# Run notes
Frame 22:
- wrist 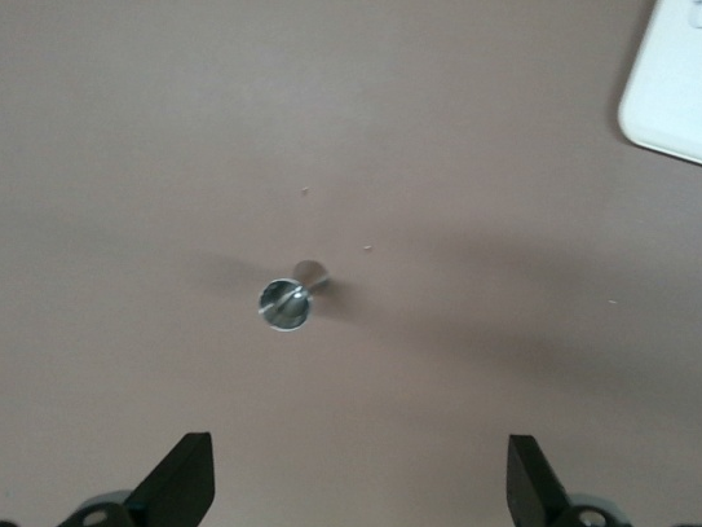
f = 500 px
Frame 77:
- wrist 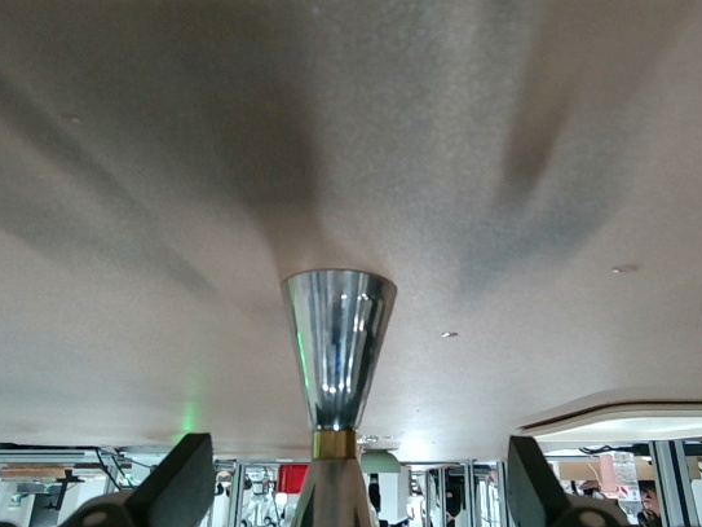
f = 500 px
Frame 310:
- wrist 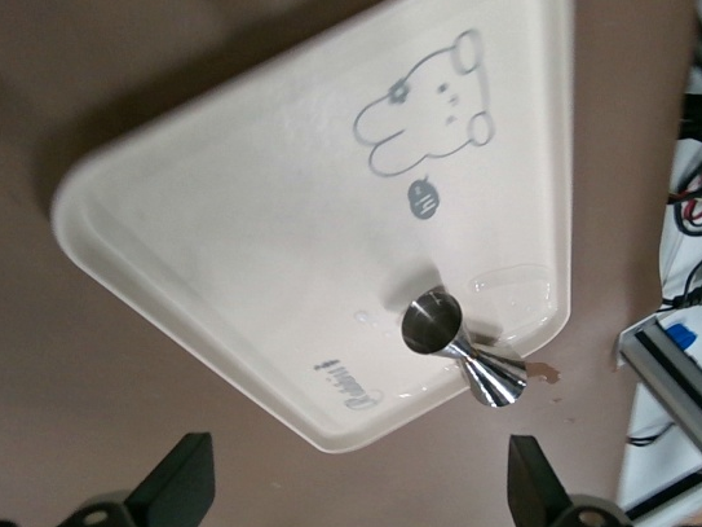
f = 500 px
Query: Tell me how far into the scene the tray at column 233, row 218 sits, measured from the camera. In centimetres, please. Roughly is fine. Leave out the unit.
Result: 22
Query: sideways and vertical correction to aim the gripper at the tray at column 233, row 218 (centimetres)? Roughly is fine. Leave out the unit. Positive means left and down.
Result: 6, -8
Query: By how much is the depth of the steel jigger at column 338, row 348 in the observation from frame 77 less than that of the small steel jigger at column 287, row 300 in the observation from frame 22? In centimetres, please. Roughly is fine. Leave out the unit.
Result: 30
